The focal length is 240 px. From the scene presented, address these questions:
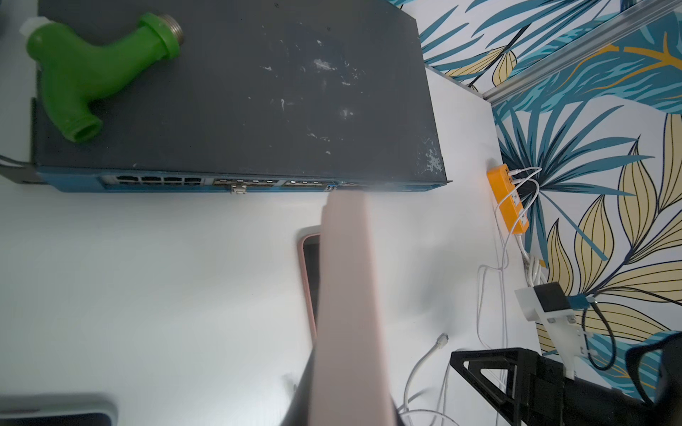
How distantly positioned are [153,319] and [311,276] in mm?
139

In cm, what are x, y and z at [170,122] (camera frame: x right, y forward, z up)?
(-13.1, 18.4, 6.5)

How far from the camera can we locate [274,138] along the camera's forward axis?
232 millimetres

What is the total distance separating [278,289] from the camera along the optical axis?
0.818 ft

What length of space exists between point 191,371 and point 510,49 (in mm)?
777

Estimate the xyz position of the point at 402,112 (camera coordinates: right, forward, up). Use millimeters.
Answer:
(93, 356, 139)

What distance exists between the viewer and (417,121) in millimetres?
374

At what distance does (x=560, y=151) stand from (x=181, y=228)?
78.8 centimetres

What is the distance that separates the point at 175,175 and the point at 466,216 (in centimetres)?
49.0

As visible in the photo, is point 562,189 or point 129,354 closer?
point 129,354

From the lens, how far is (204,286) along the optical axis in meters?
0.21

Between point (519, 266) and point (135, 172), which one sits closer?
point (135, 172)

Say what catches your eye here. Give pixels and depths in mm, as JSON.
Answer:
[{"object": "green pipe fitting", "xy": [85, 74], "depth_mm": 146}]

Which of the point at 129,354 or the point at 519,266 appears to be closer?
the point at 129,354

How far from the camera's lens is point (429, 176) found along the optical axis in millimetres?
367

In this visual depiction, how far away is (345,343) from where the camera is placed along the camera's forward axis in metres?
0.07

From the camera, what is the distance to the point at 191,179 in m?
0.20

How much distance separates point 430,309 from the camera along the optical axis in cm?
37.4
